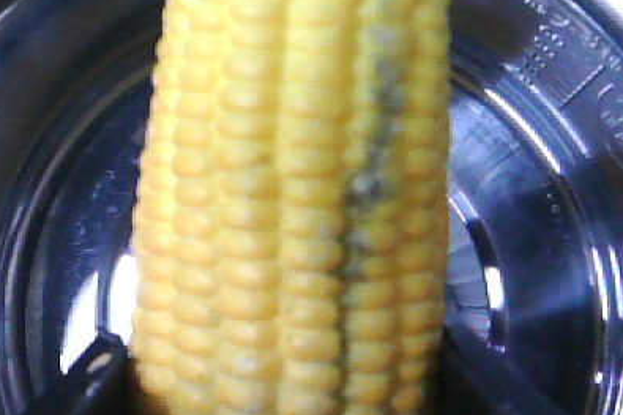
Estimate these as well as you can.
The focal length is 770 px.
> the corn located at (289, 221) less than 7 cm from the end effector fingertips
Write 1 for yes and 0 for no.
1
